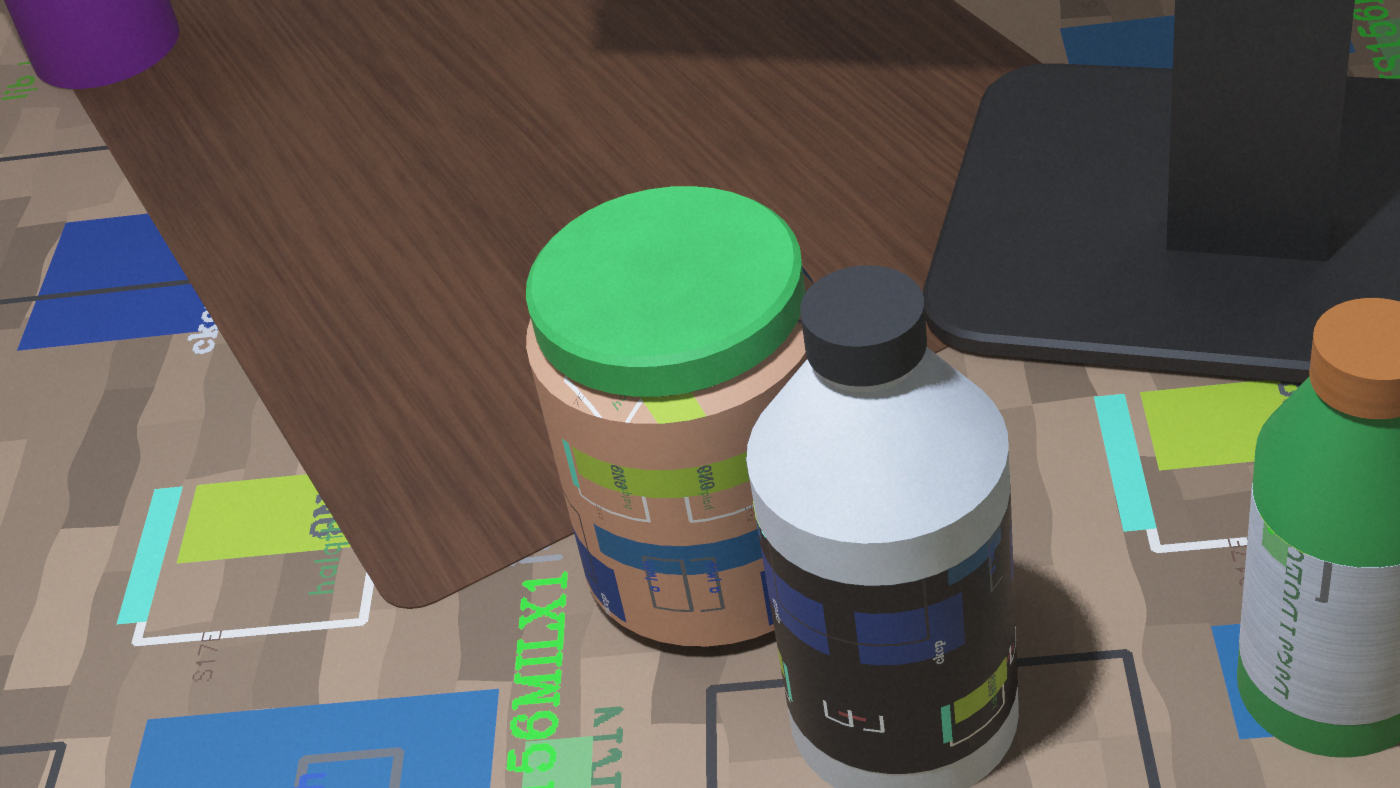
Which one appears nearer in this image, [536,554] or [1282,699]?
[1282,699]

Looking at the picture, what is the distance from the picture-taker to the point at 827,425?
0.48m

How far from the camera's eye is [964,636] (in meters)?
0.51

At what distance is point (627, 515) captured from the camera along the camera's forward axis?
0.56m

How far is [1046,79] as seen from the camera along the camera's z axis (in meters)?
0.79

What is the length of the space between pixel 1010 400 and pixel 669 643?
0.15 metres

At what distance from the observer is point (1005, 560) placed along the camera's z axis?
514mm

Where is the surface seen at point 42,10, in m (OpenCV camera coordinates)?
(-0.293, -0.171, 0.871)

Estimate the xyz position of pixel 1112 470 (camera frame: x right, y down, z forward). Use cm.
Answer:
(13.5, 2.5, 63.9)

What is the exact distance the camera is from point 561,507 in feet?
2.16

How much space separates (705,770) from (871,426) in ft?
0.48

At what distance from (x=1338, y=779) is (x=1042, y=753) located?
3.20 inches

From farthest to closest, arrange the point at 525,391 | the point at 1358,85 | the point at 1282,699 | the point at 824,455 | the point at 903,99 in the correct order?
the point at 903,99 → the point at 1358,85 → the point at 525,391 → the point at 1282,699 → the point at 824,455

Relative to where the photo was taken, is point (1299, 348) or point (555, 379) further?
point (1299, 348)

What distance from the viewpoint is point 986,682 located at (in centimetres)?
53.2

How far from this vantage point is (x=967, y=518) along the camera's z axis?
485 millimetres

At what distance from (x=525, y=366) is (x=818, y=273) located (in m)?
0.12

